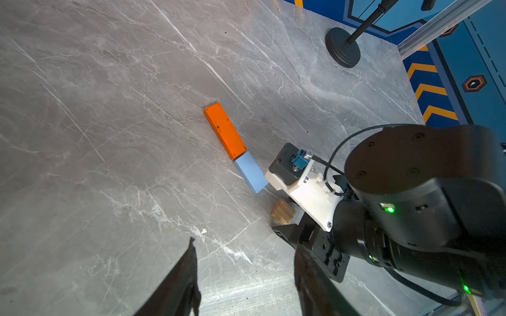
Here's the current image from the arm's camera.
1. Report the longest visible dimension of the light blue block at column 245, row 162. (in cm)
6.0cm.
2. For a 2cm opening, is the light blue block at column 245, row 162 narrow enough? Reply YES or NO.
NO.
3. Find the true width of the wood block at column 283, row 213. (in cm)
3.5cm.
